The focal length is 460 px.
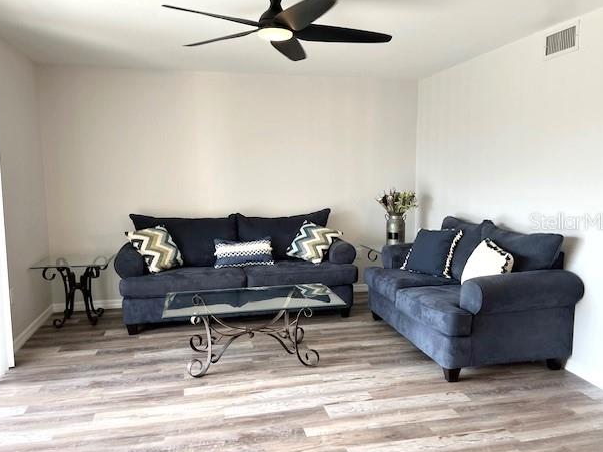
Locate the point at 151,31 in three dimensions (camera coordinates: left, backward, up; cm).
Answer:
(111, -342, 144)

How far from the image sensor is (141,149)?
4.78m

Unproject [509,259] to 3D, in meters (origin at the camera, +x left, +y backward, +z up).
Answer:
(-1.44, -3.20, -0.23)

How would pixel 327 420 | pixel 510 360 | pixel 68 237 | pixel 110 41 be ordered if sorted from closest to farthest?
pixel 327 420, pixel 510 360, pixel 110 41, pixel 68 237

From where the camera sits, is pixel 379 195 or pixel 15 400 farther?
pixel 379 195

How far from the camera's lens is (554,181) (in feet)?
11.0

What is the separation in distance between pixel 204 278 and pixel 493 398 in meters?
2.46

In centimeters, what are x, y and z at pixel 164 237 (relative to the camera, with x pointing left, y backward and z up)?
(130, -438, -11)

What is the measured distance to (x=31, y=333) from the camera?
3988 mm

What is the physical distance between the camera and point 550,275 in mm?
3088

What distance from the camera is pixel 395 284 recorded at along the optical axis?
370 cm

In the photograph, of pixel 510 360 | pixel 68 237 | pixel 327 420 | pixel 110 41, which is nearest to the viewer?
pixel 327 420

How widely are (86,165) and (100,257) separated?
3.26 feet

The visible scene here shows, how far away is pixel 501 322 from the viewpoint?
10.0 feet

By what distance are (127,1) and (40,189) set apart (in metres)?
2.40

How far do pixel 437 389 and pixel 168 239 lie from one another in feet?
8.98

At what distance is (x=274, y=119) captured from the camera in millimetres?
5044

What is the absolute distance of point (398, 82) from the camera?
5.30 m

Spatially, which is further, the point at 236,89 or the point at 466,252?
the point at 236,89

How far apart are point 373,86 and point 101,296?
12.2 feet

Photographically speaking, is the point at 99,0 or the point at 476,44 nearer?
the point at 99,0

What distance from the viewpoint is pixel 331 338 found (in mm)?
3884

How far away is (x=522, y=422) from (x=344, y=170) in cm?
328
